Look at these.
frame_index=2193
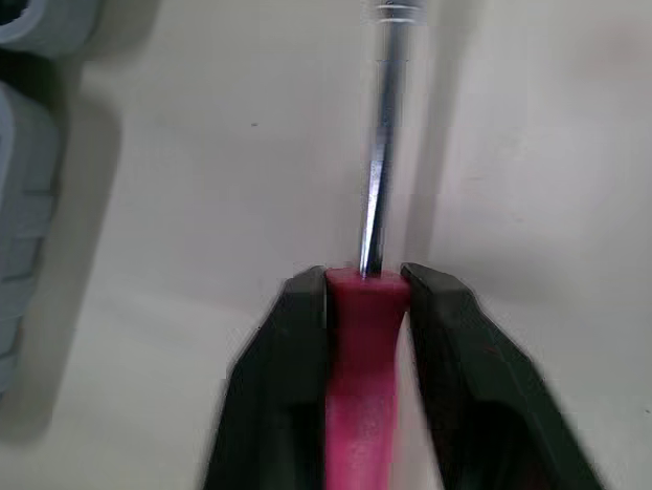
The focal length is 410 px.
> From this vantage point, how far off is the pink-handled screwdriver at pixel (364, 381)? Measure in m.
0.094 meters
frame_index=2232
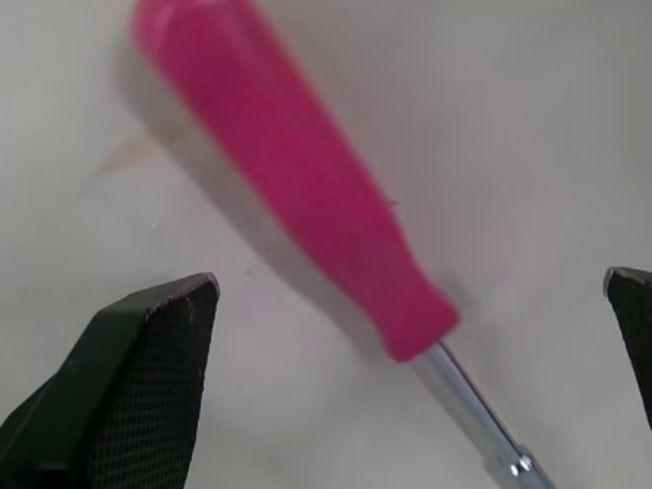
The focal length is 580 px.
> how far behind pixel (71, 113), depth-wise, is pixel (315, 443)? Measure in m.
0.034 meters
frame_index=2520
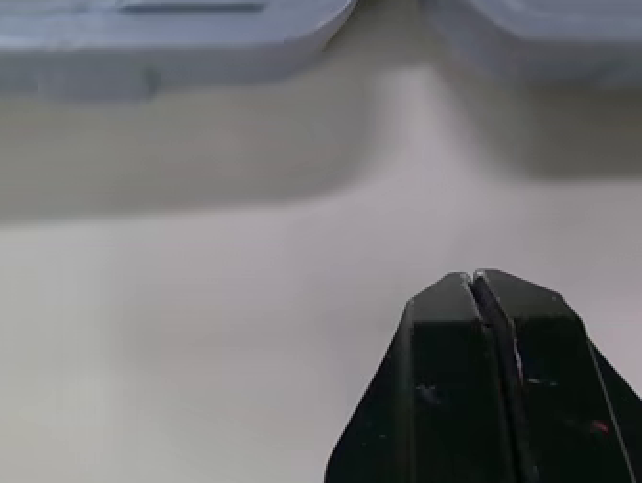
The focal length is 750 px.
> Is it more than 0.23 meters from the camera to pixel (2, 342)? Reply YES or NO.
NO
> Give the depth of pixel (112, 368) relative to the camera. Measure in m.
0.098 meters
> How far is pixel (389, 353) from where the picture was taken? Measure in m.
0.079 meters
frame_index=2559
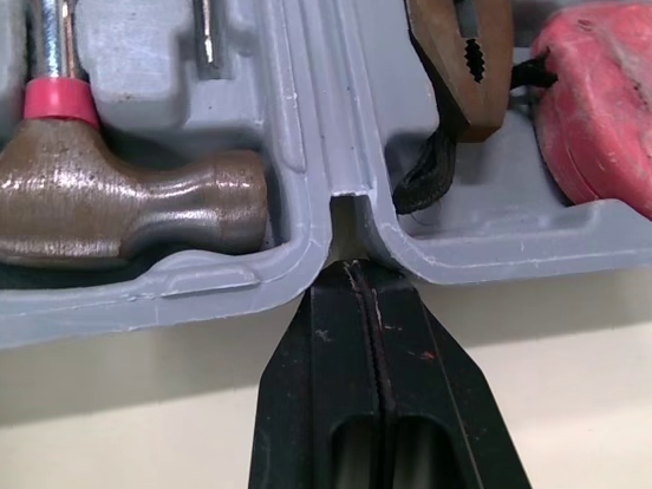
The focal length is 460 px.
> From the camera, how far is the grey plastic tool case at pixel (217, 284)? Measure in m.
0.076 meters
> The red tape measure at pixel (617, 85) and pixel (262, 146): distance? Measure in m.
0.081 meters
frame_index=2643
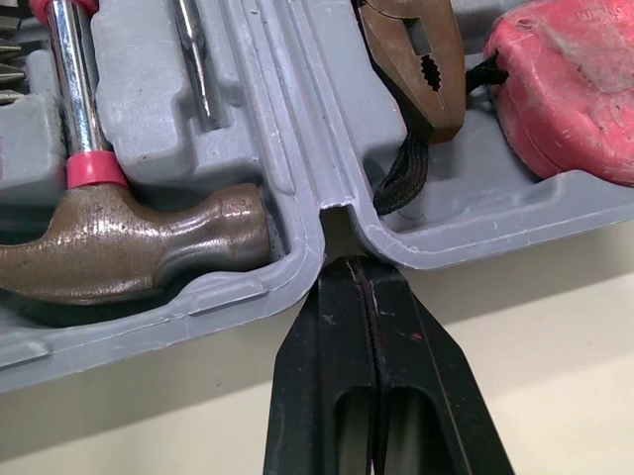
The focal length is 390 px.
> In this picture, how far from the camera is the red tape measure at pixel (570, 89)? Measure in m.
0.092 meters
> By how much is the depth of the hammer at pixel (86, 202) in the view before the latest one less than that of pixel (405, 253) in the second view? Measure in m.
0.040 meters
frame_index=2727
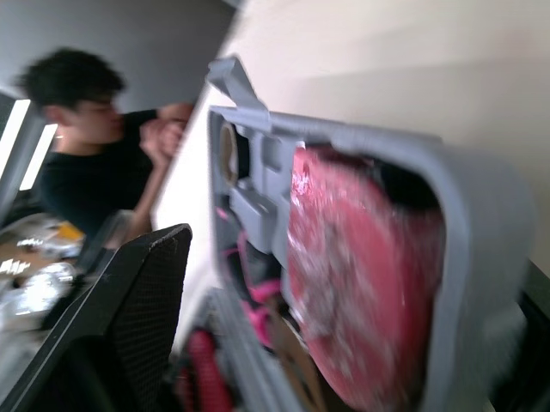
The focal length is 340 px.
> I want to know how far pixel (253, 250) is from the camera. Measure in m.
0.163 meters
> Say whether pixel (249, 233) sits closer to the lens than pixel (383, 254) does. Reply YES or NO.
NO
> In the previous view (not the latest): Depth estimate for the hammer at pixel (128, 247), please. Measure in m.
0.084 meters
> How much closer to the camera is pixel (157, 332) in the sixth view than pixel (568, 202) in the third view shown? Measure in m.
0.035 meters
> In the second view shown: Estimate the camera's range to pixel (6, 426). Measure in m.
0.063 meters
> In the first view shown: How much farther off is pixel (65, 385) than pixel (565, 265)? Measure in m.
0.029 meters
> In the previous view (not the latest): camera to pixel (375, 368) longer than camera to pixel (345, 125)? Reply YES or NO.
NO
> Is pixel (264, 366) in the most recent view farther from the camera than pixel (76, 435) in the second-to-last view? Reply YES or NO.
YES
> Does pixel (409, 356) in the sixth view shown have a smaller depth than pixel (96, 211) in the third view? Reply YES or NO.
YES
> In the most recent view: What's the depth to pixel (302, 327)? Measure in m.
0.100 meters
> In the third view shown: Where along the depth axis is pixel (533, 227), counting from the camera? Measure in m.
0.108 meters
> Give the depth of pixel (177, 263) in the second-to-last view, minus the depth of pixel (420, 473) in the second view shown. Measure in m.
-0.068 meters
